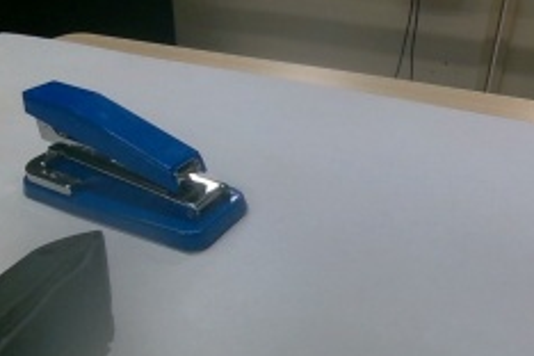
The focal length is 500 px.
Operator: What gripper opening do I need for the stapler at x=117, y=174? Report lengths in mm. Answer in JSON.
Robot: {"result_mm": 57}
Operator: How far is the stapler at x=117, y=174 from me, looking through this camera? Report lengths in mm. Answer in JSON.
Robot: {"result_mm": 263}
